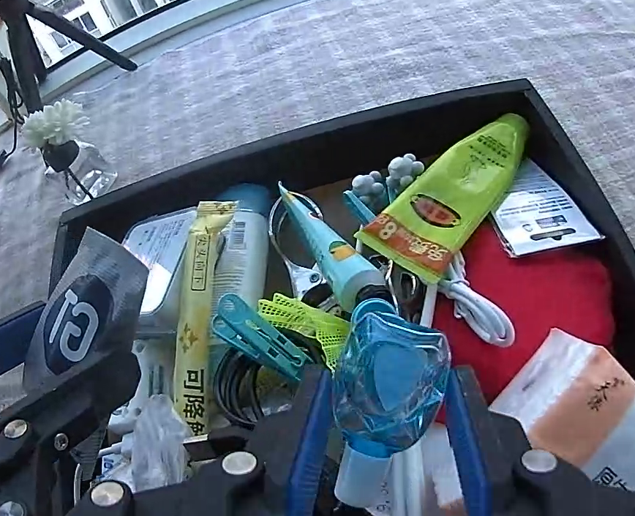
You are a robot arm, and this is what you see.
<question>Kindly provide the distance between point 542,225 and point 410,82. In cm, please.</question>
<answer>18.5</answer>
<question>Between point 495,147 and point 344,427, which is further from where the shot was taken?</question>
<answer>point 495,147</answer>
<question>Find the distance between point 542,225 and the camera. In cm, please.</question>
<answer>21.9</answer>
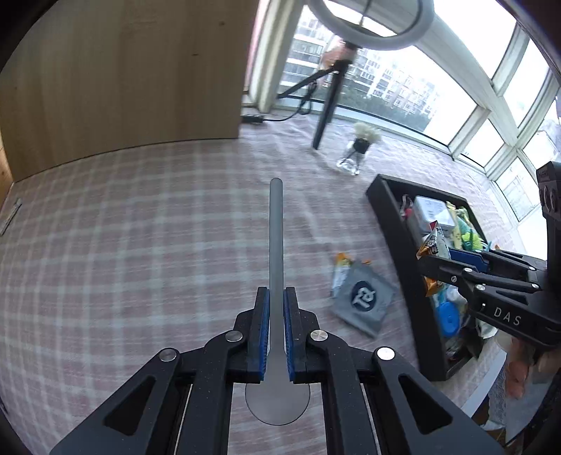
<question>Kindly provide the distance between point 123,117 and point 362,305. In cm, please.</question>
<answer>43.8</answer>
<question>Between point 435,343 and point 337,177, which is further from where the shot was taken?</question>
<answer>point 337,177</answer>
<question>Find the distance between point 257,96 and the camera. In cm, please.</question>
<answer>39.3</answer>
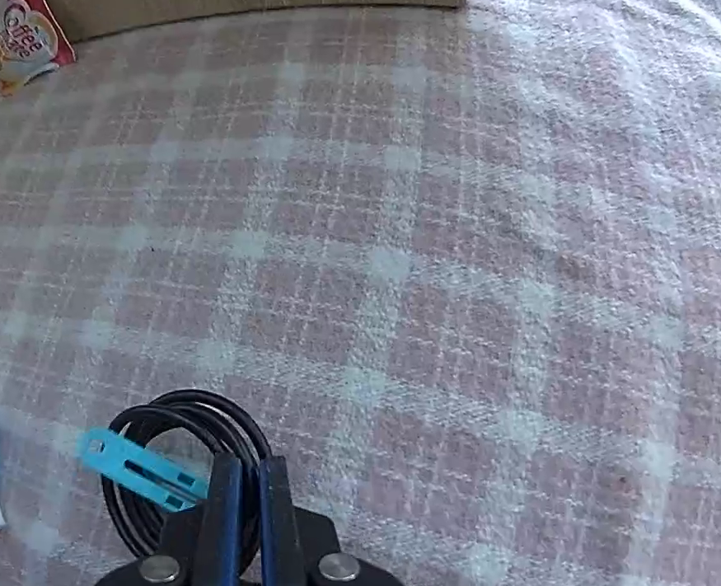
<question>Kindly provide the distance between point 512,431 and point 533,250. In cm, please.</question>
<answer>5.6</answer>
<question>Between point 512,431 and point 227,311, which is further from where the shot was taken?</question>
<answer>point 227,311</answer>
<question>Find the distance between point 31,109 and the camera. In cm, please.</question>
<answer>21.6</answer>
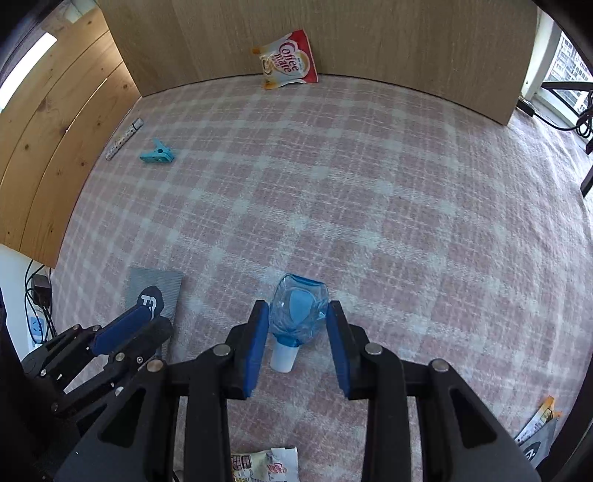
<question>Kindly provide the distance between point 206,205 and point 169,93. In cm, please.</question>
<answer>25.4</answer>
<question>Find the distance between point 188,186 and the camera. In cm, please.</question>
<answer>17.6</answer>
